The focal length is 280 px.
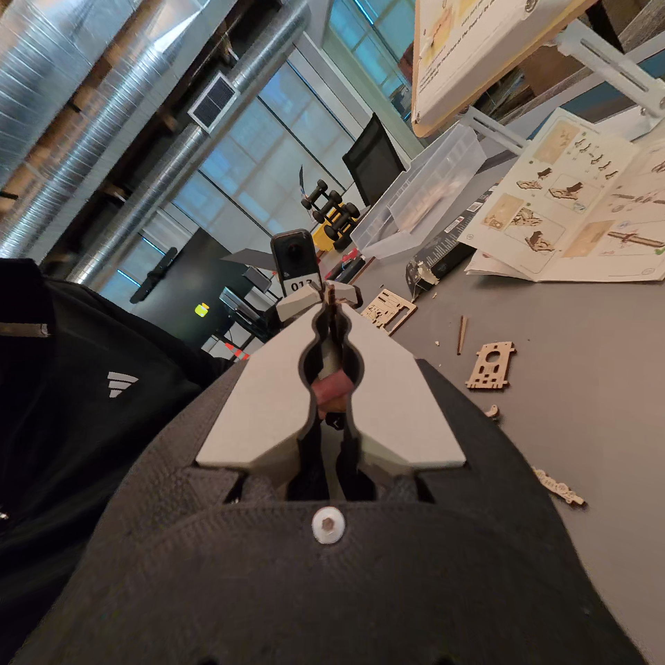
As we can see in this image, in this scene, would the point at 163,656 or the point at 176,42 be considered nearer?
the point at 163,656

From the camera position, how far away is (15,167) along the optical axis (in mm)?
2183

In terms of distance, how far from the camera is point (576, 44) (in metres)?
0.238

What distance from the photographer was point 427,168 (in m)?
0.561

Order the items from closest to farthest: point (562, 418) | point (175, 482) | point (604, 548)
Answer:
point (175, 482)
point (604, 548)
point (562, 418)

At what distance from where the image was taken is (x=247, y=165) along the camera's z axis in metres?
4.616

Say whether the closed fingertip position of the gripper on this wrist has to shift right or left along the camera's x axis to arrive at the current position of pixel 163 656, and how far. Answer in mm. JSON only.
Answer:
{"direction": "left", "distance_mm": 23}

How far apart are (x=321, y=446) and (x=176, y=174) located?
484.4 cm

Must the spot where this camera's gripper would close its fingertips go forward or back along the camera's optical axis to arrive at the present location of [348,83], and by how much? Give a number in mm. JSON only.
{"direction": "forward", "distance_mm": 4085}

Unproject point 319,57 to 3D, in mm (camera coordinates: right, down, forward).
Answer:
(-187, -4080, 4137)

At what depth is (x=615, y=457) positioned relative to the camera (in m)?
0.147

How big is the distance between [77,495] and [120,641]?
236mm

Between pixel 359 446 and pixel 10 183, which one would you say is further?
pixel 10 183

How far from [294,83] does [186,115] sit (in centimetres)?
182.1

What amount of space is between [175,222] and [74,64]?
253.7 cm

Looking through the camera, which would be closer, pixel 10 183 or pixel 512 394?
pixel 512 394

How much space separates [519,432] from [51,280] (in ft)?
1.588

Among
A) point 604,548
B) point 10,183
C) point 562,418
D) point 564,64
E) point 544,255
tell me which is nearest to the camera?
point 604,548

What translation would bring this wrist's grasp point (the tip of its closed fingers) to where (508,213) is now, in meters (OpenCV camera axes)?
(0.181, -0.108, 0.134)

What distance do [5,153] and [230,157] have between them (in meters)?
3.007

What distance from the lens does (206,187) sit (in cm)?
458.8

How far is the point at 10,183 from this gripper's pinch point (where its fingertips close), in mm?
4209

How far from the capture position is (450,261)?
40.3cm

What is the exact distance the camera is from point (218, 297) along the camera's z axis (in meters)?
3.773

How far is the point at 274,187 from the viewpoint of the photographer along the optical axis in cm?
476.7

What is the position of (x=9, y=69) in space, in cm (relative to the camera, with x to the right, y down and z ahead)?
(-206.0, -167.5, 177.9)

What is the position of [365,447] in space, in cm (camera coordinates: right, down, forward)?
(0.8, 2.9, 7.0)
